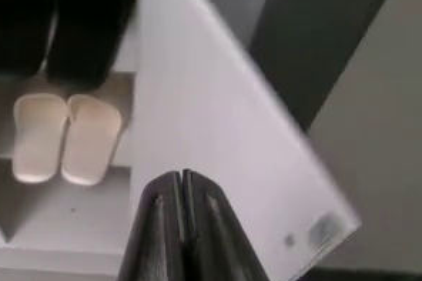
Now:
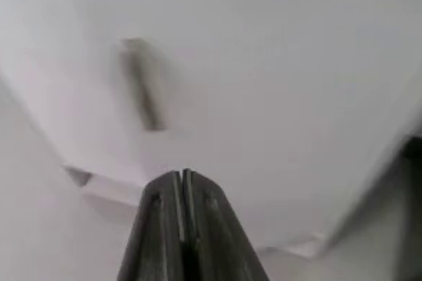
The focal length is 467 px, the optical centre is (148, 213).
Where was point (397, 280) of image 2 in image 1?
out of view
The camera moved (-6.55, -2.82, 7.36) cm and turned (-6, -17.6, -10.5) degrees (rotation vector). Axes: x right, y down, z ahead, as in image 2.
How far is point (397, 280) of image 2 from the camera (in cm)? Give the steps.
In image 1: out of view, so can't triangulate
Depth ≈ 93.0 cm
